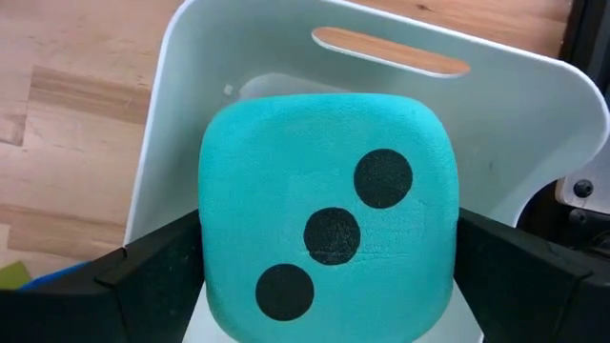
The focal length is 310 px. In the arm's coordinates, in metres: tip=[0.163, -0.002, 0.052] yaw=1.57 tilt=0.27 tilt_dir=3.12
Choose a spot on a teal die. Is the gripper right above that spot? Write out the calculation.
Teal die: pixel (328, 210)
Where the gripper would land: (333, 222)
Offset right in the image ≈ -0.004 m
Offset up in the image ≈ 0.009 m
Image right, in the arm's axes = (cos(yaw), sin(yaw)) = (cos(1.57), sin(1.57)) = (0.001, 1.000)
Image up, in the arm's axes = (-sin(yaw), cos(yaw)) = (-1.000, 0.001)
Move = offset right × image right + offset up × image up = -0.004 × (0.001, 1.000) + 0.009 × (-1.000, 0.001) = (-0.009, -0.004) m
New position = tip + move = (0.163, -0.002) + (-0.009, -0.004) = (0.154, -0.006) m
Length of the move = √((-0.009)² + (-0.004)²) = 0.010 m
Lined up (within 0.02 m)? 0.010 < 0.02, so yes
